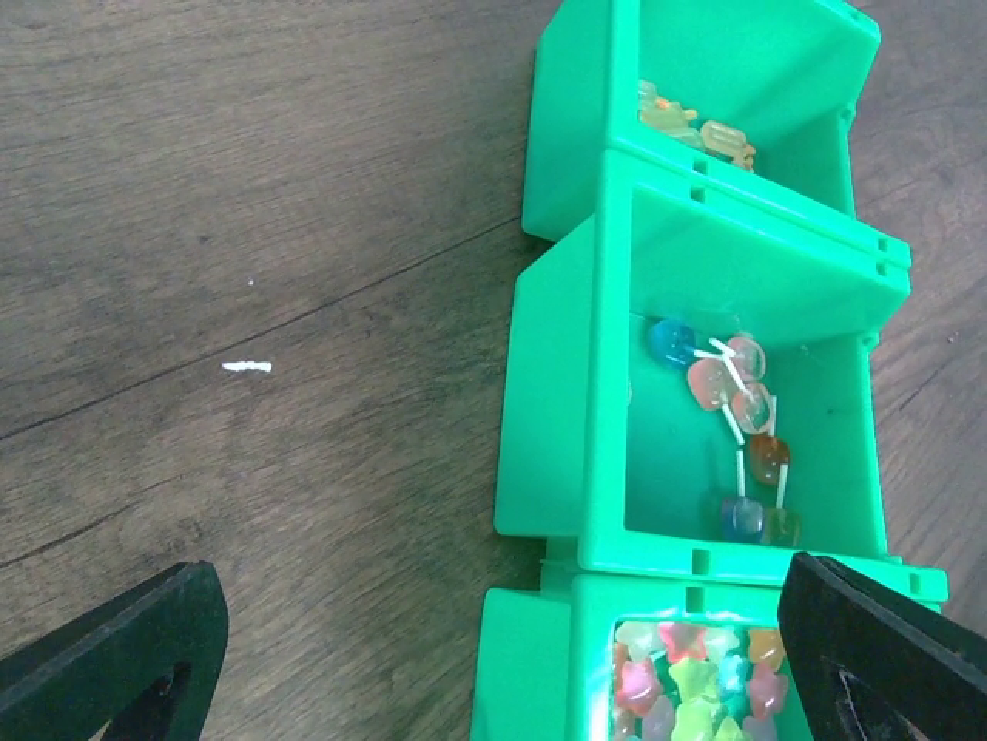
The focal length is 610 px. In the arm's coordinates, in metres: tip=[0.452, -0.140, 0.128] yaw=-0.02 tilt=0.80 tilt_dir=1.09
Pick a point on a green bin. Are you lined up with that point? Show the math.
Green bin: at (776, 70)
Where the gripper would land, going straight down: (354, 568)
Offset right in the picture ≈ 0.170 m
Offset up in the picture ≈ 0.214 m
Picture right, in the arm's axes = (cos(yaw), sin(yaw)) = (cos(-0.02), sin(-0.02)) = (1.000, -0.020)
Picture up, in the arm's axes = (-sin(yaw), cos(yaw)) = (0.020, 1.000)
Move = offset right × picture right + offset up × picture up = 0.170 × (1.000, -0.020) + 0.214 × (0.020, 1.000) = (0.174, 0.211) m
Goal = tip + move = (0.452, -0.140) + (0.174, 0.211) = (0.626, 0.071) m
Length of the move = √(0.174² + 0.211²) = 0.273 m
Lined up (within 0.02 m)? 0.273 ≥ 0.02, so no
